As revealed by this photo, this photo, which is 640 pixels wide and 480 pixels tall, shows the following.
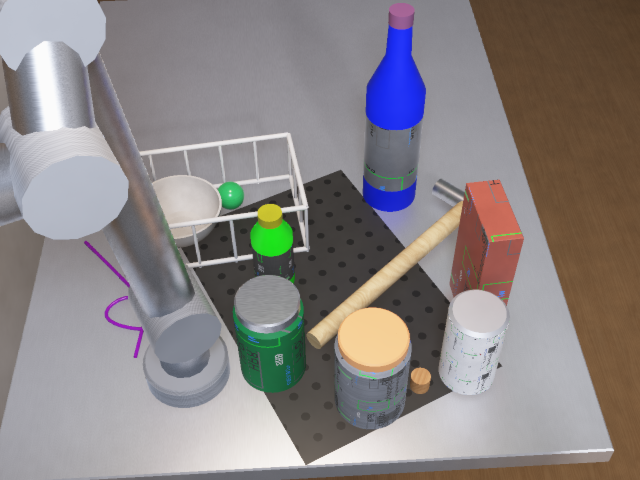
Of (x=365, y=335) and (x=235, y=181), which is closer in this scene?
(x=365, y=335)

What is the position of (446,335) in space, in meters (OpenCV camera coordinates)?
(0.141, 0.106, 0.906)

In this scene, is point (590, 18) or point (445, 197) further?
point (590, 18)

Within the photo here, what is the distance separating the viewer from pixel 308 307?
1042 mm

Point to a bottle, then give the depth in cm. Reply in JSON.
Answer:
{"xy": [394, 119], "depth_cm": 102.9}

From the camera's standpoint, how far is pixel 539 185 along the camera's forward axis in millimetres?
2465

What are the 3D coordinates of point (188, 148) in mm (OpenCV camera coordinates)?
(-181, -126, 1120)

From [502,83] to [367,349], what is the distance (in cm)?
214.7

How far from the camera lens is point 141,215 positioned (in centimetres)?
73.0

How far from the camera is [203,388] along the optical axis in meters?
0.926

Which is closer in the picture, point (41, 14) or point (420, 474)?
point (41, 14)

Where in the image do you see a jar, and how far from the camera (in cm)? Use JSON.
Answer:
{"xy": [270, 333], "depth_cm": 87.1}

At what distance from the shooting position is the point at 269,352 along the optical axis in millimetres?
890

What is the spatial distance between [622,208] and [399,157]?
1.535 m

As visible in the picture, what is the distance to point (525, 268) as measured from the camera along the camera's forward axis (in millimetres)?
1081

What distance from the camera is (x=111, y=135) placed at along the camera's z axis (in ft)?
2.156

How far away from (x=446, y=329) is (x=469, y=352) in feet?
0.120

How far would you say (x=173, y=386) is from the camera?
0.925 metres

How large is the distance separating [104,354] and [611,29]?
8.485 feet
